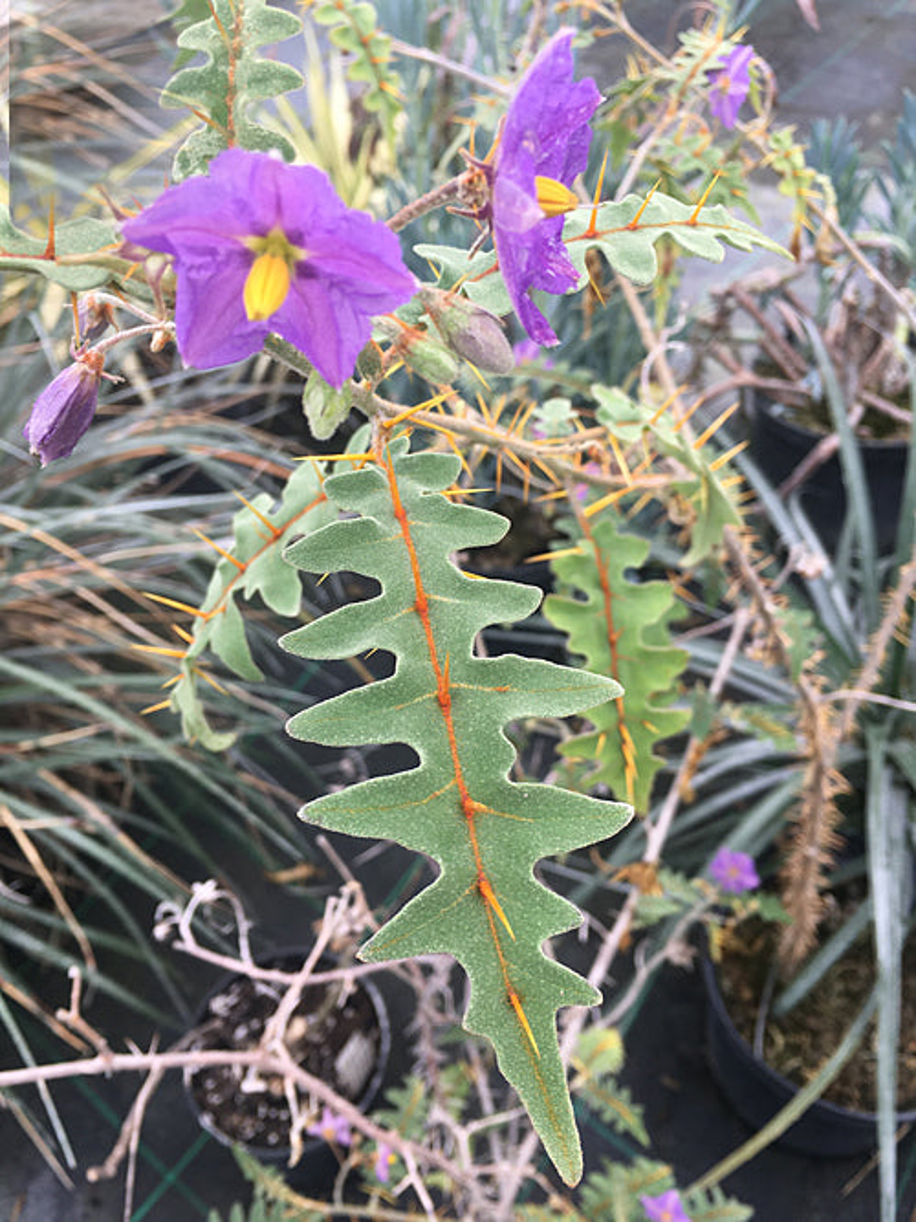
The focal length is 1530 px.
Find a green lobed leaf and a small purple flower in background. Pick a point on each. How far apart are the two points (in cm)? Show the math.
Green lobed leaf: pixel (458, 761), depth: about 23.9 cm
Small purple flower in background: pixel (537, 180), depth: about 24.9 cm
Offset in the image plane: about 9.4 cm
Depth offset = 24.9 - 23.9 = 1.0 cm
Straight-line distance = sqrt(offset in the image plane^2 + depth offset^2) = sqrt(9.4^2 + 1.0^2) = 9.5 cm
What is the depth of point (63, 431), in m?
0.27
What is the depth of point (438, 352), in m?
0.26
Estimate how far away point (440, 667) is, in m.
0.25
